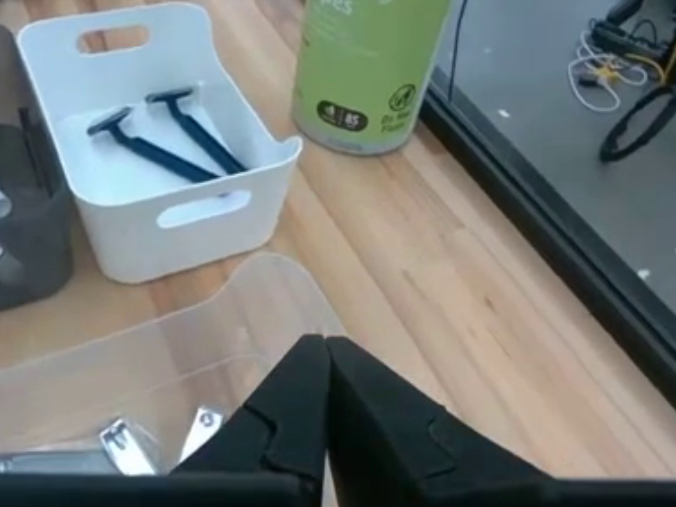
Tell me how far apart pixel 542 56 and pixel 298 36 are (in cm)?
207.9

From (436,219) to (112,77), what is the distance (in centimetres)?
27.4

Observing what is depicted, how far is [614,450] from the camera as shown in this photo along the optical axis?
350 millimetres

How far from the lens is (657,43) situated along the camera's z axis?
2.45 metres

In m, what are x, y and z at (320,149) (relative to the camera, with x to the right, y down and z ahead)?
(-0.016, -0.085, 0.478)

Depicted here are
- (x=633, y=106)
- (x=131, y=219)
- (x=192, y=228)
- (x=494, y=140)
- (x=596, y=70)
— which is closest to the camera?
(x=131, y=219)

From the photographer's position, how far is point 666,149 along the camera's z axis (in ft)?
6.92

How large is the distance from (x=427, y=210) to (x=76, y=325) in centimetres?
26.5

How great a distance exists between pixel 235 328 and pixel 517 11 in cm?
264.9

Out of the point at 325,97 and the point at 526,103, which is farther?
the point at 526,103

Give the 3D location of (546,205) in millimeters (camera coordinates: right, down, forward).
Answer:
(154, -36, 454)

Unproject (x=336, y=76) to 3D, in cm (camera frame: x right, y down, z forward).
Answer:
(-0.3, -13.0, 43.0)

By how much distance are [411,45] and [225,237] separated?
18.7cm

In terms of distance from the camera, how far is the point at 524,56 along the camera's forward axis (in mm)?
2380

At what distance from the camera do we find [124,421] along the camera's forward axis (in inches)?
11.74

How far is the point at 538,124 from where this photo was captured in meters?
2.09

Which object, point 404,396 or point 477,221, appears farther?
point 477,221

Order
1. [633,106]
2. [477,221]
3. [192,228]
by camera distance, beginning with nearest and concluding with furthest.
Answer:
[192,228]
[477,221]
[633,106]

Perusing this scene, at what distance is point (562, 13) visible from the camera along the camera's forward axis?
266.6 cm

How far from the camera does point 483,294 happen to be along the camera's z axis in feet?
1.34

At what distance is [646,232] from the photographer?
182.4cm

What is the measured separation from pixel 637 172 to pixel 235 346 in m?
1.98

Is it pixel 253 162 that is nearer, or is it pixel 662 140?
pixel 253 162
